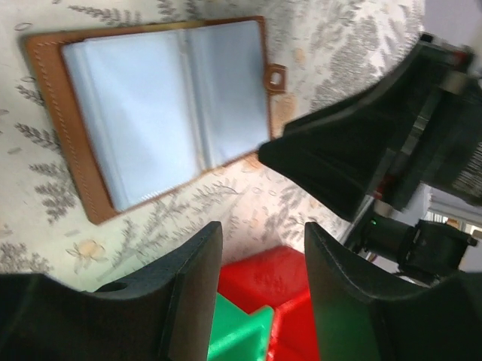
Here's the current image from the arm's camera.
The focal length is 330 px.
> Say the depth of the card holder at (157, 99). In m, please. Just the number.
0.191
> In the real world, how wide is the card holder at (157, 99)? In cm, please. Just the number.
10.0
